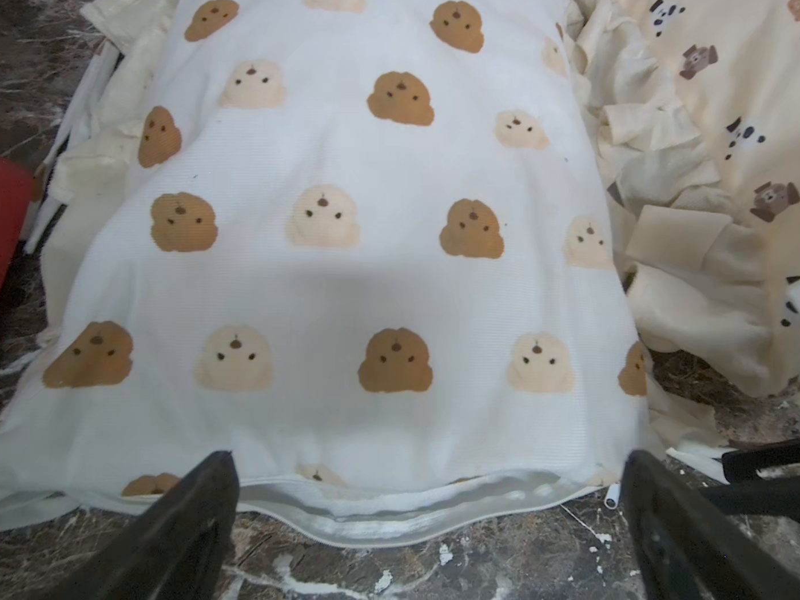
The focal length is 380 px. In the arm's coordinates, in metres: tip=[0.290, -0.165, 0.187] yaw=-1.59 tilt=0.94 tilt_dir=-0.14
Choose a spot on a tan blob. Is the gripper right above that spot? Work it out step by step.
Tan blob: pixel (95, 360)
Going straight down, the gripper lands at: (392, 465)
Gap right in the picture: about -0.158 m
Gap up in the picture: about 0.046 m
Picture right, in the arm's axes = (cos(yaw), sin(yaw)) = (cos(-1.59), sin(-1.59)) = (-0.019, -1.000)
Picture up, in the arm's axes = (-sin(yaw), cos(yaw)) = (1.000, -0.019)
Move = gap right * picture right + gap up * picture up = -0.158 * (-0.019, -1.000) + 0.046 * (1.000, -0.019) = (0.049, 0.157) m
Target = tip + move = (0.290, -0.165) + (0.049, 0.157) = (0.339, -0.008) m
Distance to move = sqrt(0.049^2 + 0.157^2) = 0.164 m
Lined up (within 0.02 m)? 0.164 >= 0.02, so no
